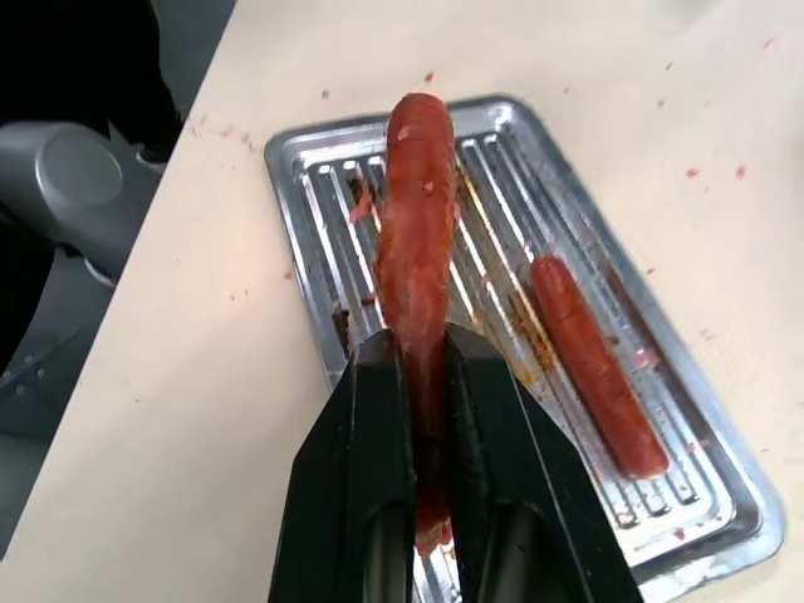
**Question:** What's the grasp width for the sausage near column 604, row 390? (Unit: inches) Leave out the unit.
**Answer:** 0.7

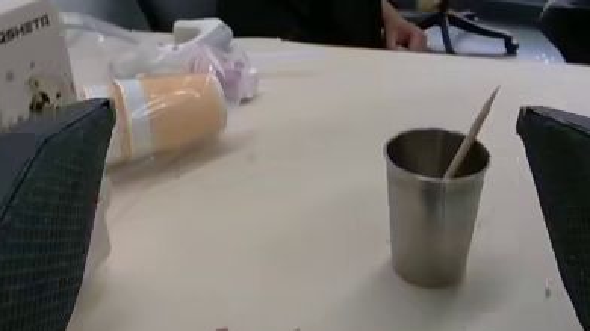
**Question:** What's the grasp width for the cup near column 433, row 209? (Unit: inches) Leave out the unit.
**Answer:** 2.0

